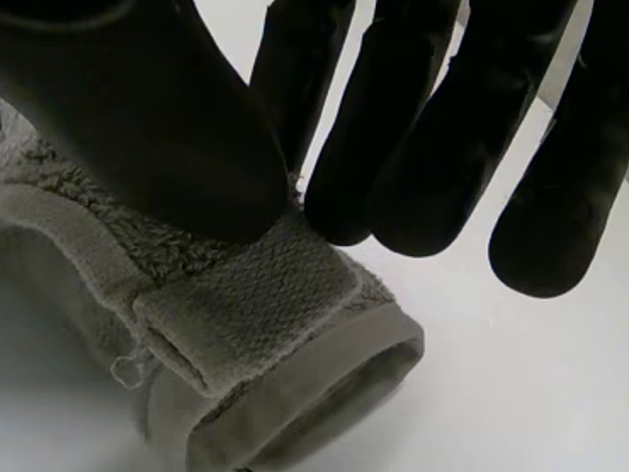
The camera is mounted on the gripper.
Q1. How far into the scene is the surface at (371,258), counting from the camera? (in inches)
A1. Roughly 14.0 inches.

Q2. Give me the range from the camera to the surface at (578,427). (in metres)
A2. It's about 0.351 metres away.

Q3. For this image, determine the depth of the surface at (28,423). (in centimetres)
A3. The surface at (28,423) sits about 21.3 centimetres away.

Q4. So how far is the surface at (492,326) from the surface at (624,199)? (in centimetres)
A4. 32.1 centimetres or so.

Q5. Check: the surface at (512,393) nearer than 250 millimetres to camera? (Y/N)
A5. N

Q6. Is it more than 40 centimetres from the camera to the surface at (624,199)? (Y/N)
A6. Y

